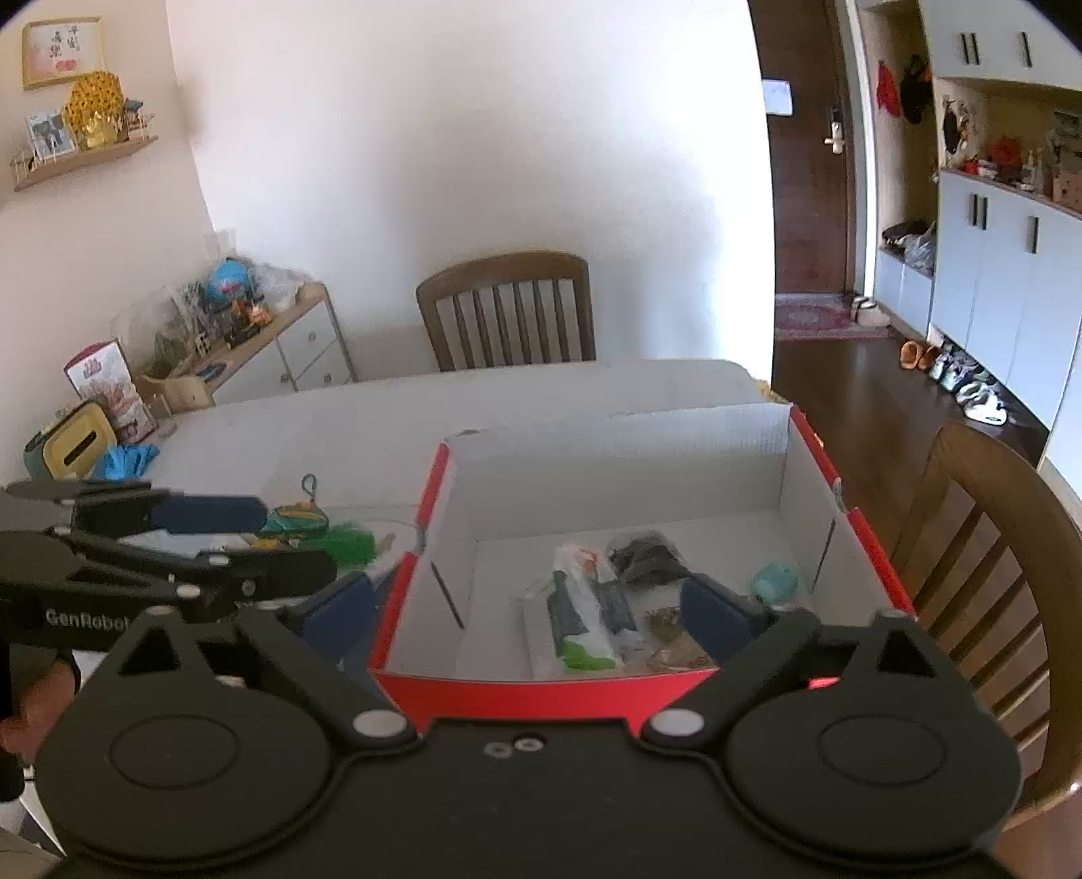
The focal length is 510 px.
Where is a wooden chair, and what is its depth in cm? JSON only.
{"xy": [508, 312], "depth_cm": 130.6}
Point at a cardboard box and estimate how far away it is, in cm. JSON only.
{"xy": [805, 487], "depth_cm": 32.9}
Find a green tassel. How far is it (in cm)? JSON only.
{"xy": [347, 545], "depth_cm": 45.4}
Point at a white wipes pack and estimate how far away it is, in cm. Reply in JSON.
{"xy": [582, 623], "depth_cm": 29.5}
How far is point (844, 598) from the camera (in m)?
0.26
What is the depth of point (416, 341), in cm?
144.5
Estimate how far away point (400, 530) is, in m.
0.48
